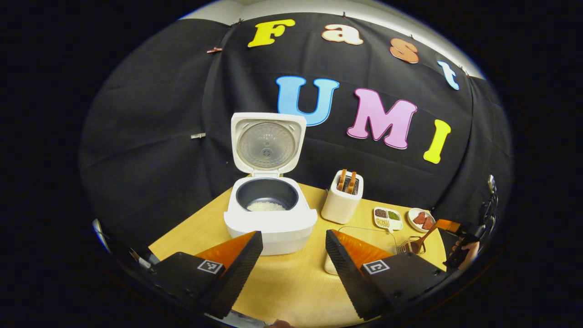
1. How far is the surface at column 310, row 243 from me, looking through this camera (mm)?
421 millimeters
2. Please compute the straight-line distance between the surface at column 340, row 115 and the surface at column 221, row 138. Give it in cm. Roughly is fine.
71 centimeters
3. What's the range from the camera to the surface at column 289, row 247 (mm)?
322 millimeters
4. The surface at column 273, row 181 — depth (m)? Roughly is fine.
0.51 meters
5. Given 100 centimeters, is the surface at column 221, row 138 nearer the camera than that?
Yes
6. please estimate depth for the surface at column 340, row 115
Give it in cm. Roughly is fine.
65 centimeters
